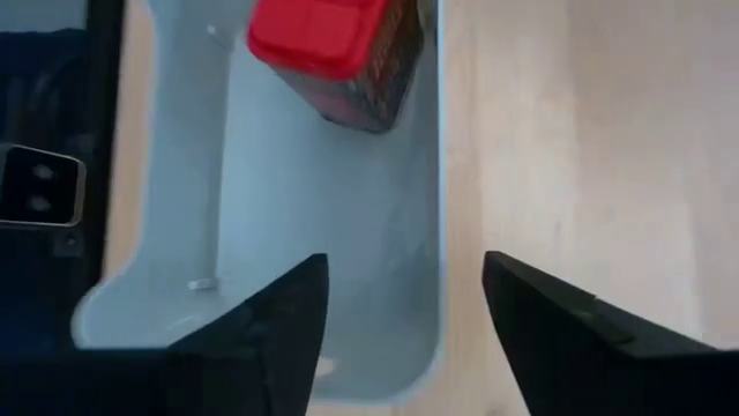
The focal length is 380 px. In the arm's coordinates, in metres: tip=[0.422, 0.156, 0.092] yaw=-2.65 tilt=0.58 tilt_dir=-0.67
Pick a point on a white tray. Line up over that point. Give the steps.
White tray: pixel (278, 186)
Where the gripper would land: (433, 271)
Error right in the picture ≈ -0.087 m
Error up in the picture ≈ 0.049 m
Picture right, in the arm's axes = (cos(yaw), sin(yaw)) = (cos(-2.65), sin(-2.65)) = (-0.882, -0.472)
Picture up, in the arm's axes = (-sin(yaw), cos(yaw)) = (0.472, -0.882)
Move = error right * picture right + error up * picture up = -0.087 * (-0.882, -0.472) + 0.049 * (0.472, -0.882) = (0.100, -0.002) m
Goal = tip + move = (0.422, 0.156) + (0.100, -0.002) = (0.522, 0.154) m
Length of the move = sqrt(0.100^2 + (-0.002)^2) = 0.100 m
Lined up before the move (within 0.02 m)? 0.100 >= 0.02, so no
